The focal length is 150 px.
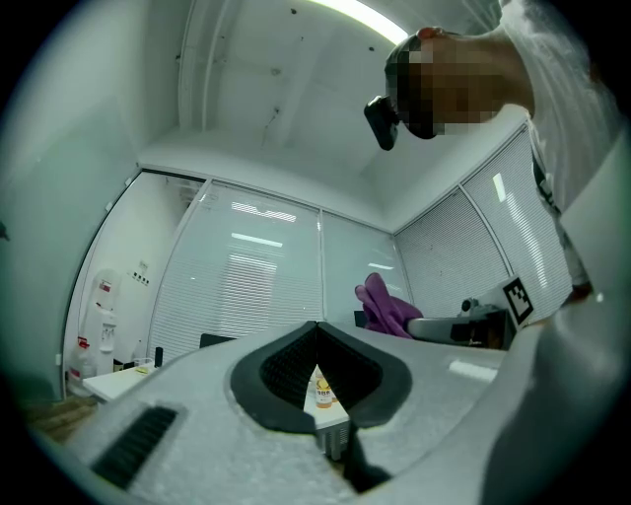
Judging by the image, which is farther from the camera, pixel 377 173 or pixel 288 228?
pixel 377 173

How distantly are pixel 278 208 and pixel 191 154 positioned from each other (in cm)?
135.7

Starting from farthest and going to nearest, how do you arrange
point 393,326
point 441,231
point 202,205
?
point 441,231
point 202,205
point 393,326

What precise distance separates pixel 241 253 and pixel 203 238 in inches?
13.63

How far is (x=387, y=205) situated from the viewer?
2453mm

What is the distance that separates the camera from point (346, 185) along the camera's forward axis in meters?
2.301

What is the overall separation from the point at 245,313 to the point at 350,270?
1.052 m

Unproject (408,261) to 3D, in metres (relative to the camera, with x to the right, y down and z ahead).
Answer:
(1.319, 0.158, 1.911)

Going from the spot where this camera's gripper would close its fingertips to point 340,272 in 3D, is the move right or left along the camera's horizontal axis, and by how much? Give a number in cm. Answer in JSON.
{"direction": "right", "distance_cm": 23.9}

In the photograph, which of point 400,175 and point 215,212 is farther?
point 400,175

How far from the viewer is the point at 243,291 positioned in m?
1.006

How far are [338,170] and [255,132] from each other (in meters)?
1.543

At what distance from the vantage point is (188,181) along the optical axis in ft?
4.014

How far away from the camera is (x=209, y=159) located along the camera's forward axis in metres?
1.393

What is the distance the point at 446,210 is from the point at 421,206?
40.7 centimetres

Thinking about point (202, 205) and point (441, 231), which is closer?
point (202, 205)

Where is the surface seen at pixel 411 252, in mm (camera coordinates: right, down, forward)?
(1354, 18, 1892)

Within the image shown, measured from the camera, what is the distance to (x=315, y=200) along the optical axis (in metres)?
1.785

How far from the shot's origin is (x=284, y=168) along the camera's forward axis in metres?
1.853

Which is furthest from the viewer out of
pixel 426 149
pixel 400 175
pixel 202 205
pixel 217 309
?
pixel 400 175

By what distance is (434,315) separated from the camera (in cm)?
139.0

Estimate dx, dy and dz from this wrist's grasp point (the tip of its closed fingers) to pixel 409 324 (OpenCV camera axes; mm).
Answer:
(98, 30, 31)

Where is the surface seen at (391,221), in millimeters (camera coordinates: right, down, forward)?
(1283, -495, 2324)

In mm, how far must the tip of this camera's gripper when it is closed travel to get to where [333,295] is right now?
1248

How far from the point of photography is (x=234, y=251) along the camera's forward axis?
1.119 meters

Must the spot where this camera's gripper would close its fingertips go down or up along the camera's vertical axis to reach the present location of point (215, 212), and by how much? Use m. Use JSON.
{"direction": "up", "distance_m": 0.404}

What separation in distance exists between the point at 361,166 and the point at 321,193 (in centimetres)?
141.1
